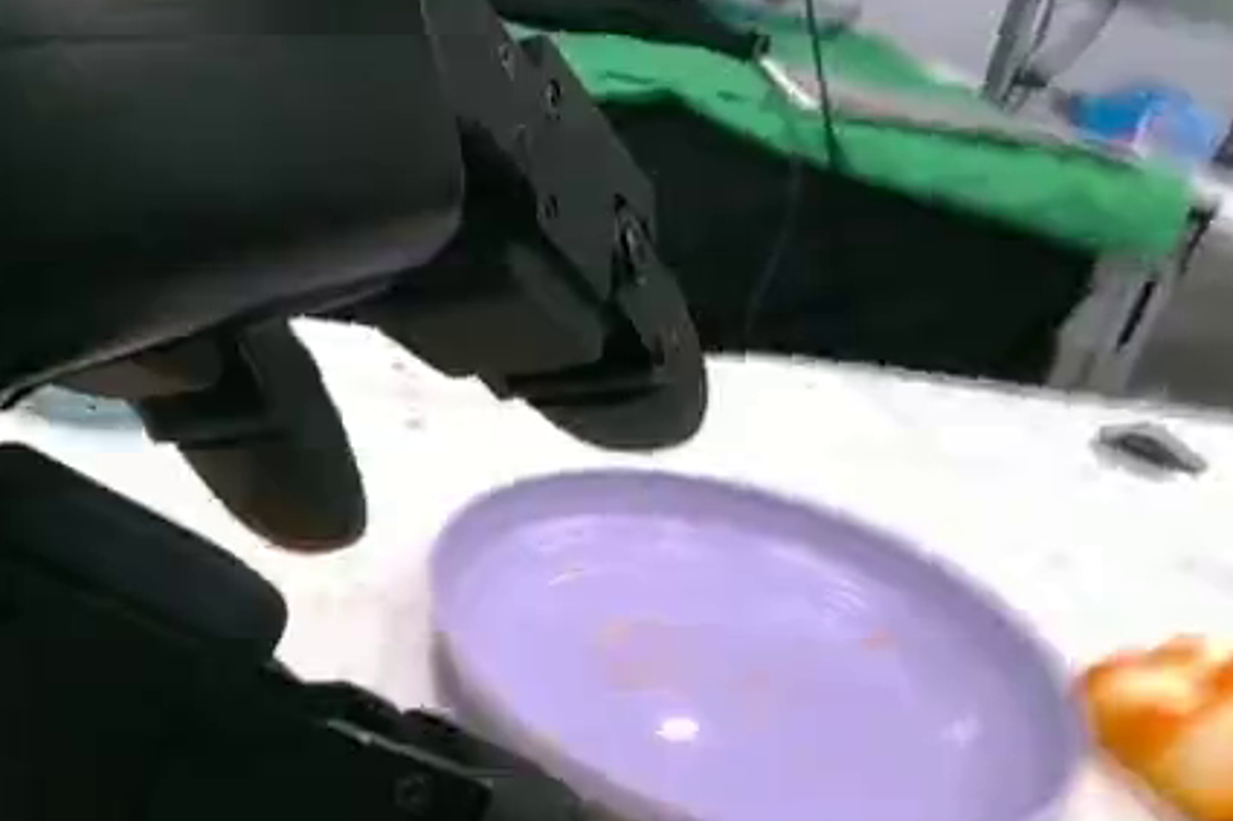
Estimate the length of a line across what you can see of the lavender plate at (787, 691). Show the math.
Actual span ≈ 18.7 cm
Edges: (434, 572), (1069, 784)
Span in the image = √((1069 - 434)² + (784 - 572)²) = 669 px
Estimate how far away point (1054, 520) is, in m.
0.539
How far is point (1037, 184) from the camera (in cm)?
94.6
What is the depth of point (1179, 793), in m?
0.338
